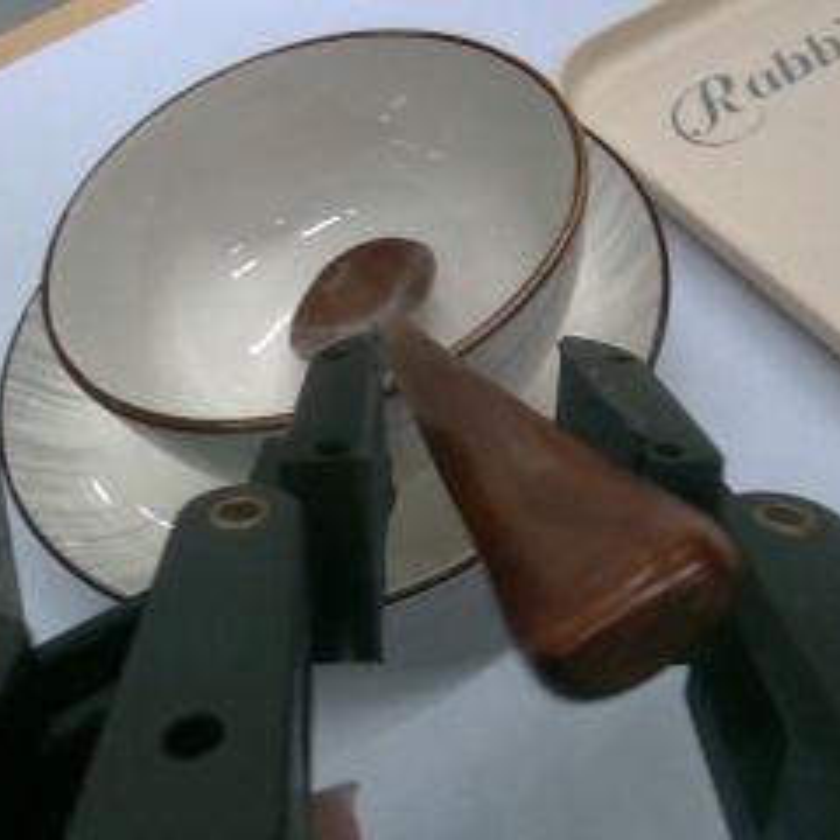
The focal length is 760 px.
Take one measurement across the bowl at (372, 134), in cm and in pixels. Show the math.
Actual size ≈ 11.4 cm
Edges: (47, 327), (585, 161)
Size in pixels = √((585 - 47)² + (327 - 161)²) = 563 px
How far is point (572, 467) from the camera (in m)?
0.084
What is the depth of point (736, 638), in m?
0.072
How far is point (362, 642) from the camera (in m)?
0.084
